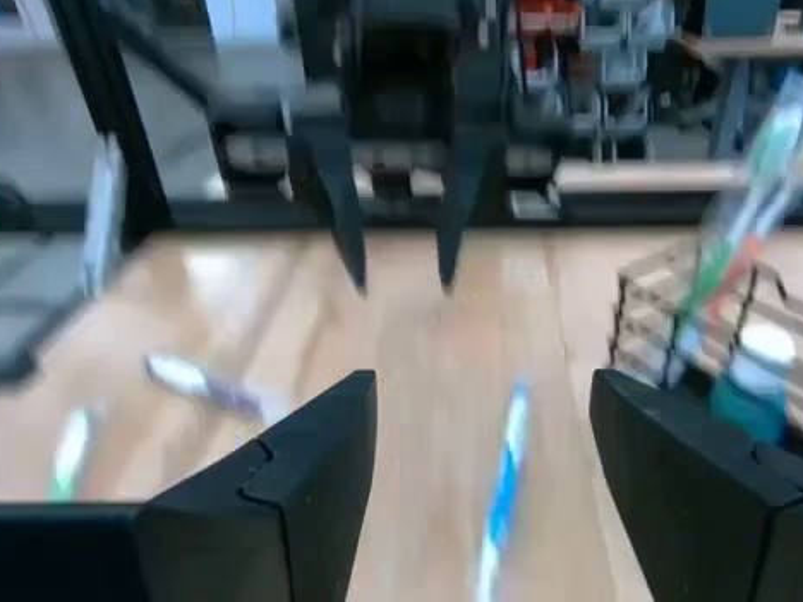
1. Assuming grippers parked at each side edge of the image and the closer one picks things up, will the right gripper pick up the blue bottle at pixel (748, 388)?
1: yes 2: no
1
2. Is it true that the blue bottle at pixel (748, 388) is anywhere but the left half of the image?
1: no 2: yes
2
